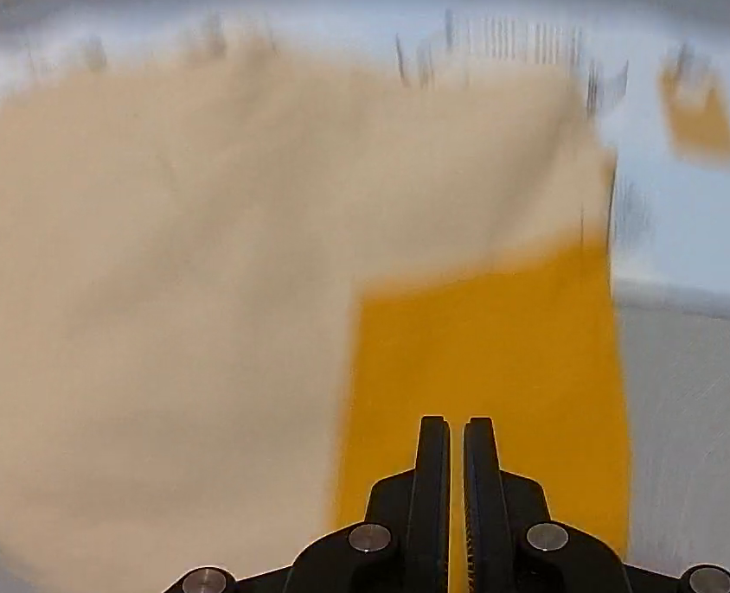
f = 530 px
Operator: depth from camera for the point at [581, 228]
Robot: 263 mm
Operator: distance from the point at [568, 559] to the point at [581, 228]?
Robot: 224 mm
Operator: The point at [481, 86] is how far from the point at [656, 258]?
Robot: 147 mm
